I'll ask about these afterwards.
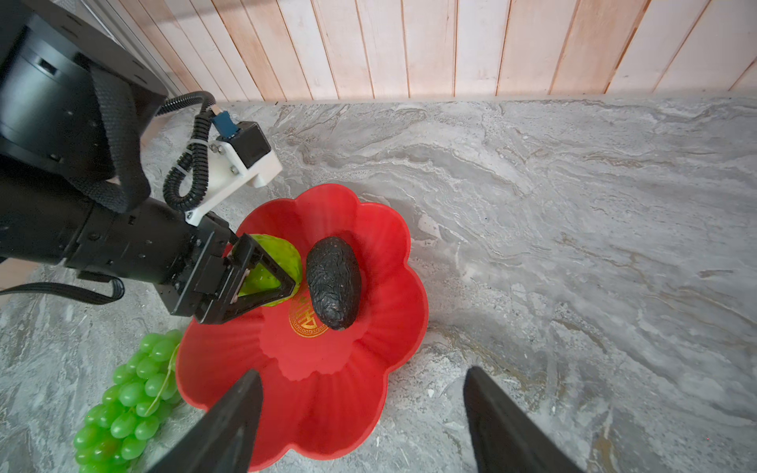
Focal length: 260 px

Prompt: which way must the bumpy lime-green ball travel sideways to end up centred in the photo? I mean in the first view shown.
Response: right

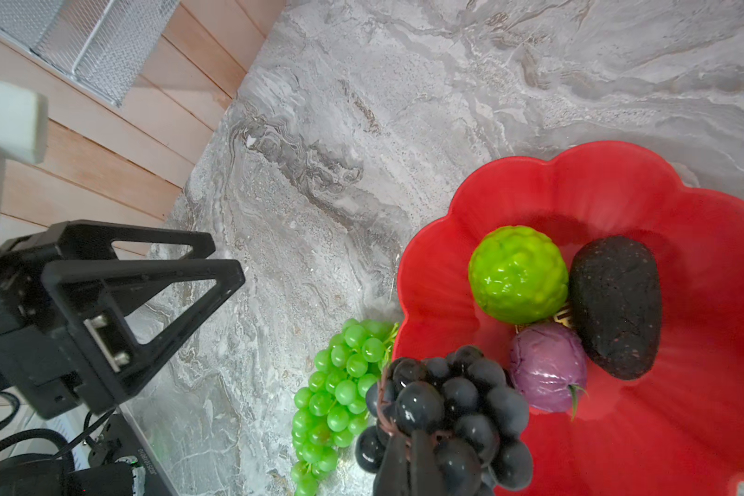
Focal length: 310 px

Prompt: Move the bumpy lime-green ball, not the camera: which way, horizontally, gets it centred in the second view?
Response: left

